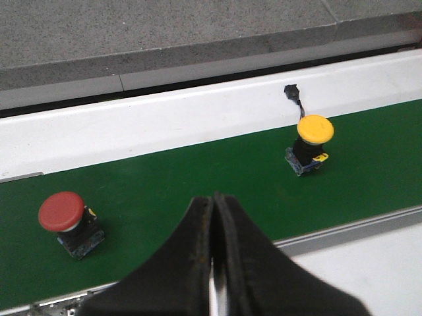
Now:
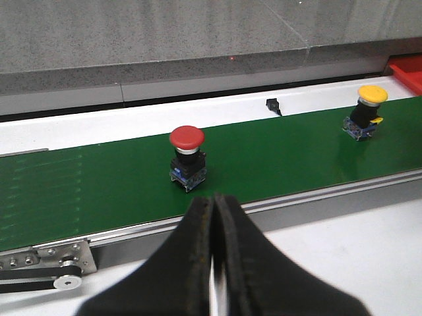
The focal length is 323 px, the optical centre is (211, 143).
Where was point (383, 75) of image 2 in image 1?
[419, 47]
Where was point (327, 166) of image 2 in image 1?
[356, 194]
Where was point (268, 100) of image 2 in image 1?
[286, 86]
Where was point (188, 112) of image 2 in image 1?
[196, 102]
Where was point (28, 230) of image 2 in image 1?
[27, 283]
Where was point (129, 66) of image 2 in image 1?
[127, 55]
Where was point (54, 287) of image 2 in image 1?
out of view
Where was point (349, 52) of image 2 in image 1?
[385, 26]
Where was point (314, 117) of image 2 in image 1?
[343, 123]
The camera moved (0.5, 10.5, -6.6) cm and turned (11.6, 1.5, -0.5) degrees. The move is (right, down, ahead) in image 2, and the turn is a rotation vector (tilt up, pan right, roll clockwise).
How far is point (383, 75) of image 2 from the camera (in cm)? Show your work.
In image 1: (419, 47)
Lens distortion: small
Without the rotation = (419, 47) rotated by (-11.6, -1.5, 0.5) degrees = (400, 118)
Shift in y = 118 - 75 = 43 px
Pixels from centre = 118 - 143 = -25 px
Depth = (focal length * move down - pixels from centre * move ahead) / shift = (323 * 10.5 - (-25) * (-6.6)) / 43 = (3391.5 - 165) / 43 = 3226.5 / 43 = 75.0 cm
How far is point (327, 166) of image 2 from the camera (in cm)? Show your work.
In image 1: (356, 194)
Lens distortion: small
Without the rotation = (356, 194) rotated by (-11.6, -1.5, 0.5) degrees = (353, 265)
Shift in y = 265 - 166 = 99 px
Pixels from centre = 265 - 143 = 122 px
Depth = (focal length * move down - pixels from centre * move ahead) / shift = (323 * 10.5 - 122 * (-6.6)) / 99 = (3391.5 - (-805.2)) / 99 = 4196.7 / 99 = 42.4 cm
